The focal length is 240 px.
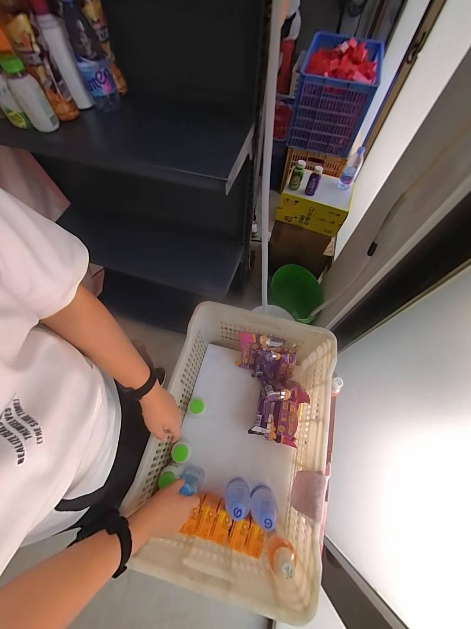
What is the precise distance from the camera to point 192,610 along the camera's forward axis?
1.073 m

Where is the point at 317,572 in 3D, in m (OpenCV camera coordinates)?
(0.158, 0.496, 0.460)

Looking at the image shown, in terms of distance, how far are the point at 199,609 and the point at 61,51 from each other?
2.017m

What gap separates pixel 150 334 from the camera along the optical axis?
1517 mm

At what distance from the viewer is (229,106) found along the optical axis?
26.70 inches

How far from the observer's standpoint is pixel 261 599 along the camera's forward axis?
1.465 ft

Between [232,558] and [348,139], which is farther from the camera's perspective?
[348,139]

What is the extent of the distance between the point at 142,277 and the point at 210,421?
0.656m

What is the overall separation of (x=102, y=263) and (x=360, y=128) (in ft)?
5.966

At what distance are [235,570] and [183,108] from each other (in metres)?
1.194

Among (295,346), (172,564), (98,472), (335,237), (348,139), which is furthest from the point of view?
(348,139)

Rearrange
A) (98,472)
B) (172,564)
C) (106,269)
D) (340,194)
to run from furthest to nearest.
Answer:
(340,194) → (106,269) → (172,564) → (98,472)

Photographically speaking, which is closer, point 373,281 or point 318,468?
point 318,468

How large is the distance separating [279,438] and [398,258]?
0.657 meters

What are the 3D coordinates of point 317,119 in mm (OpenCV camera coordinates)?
(557, -1320, 1614)

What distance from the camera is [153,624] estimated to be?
106.3cm

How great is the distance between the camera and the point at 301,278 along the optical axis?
4.934ft

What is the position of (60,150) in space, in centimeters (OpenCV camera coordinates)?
(-47.4, -44.4, 64.8)

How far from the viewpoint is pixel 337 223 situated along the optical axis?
1.259 m

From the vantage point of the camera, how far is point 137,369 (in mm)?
466

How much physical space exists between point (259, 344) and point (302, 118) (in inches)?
68.61

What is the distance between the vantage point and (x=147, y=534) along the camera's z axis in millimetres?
457
